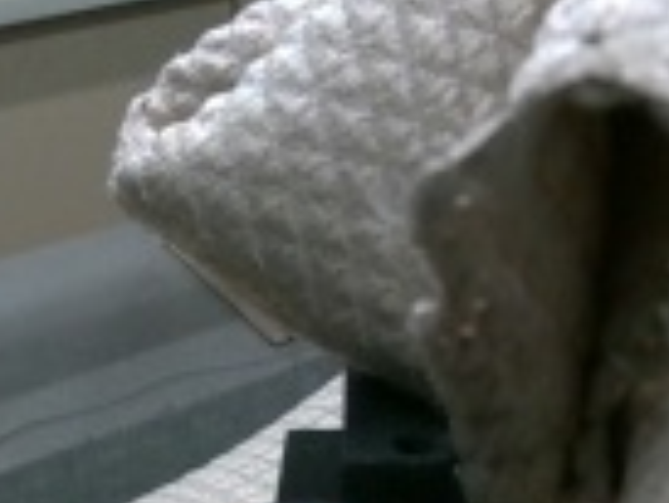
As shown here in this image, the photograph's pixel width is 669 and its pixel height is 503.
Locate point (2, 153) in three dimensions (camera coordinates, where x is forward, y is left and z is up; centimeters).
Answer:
(157.0, 47.7, 13.9)

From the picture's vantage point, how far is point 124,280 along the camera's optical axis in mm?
2261

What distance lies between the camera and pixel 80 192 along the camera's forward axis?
1663 millimetres

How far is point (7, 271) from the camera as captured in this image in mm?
2319

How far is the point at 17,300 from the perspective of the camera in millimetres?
2206

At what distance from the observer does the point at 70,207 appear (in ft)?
5.458

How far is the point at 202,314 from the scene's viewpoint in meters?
2.103

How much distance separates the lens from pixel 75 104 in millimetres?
1594

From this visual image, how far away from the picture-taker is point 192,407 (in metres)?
1.824

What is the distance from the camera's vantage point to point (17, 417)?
1846 millimetres
